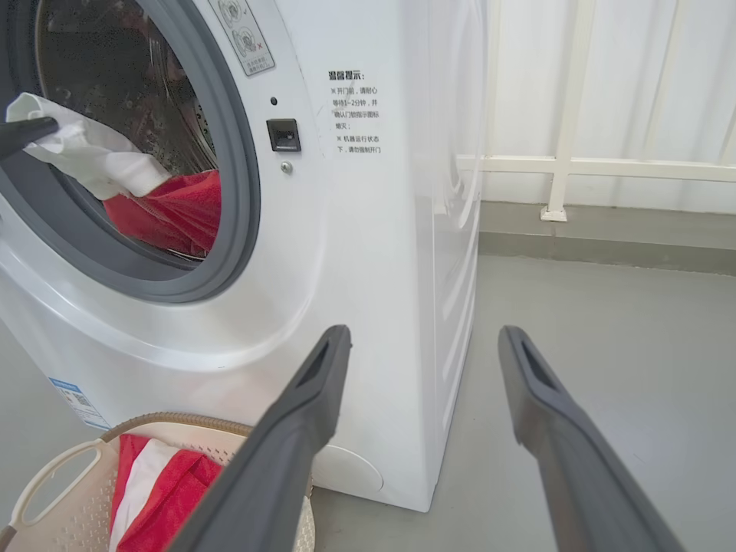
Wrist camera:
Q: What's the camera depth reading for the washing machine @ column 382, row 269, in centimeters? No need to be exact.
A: 29
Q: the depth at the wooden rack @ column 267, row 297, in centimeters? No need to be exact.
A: no wooden rack in view
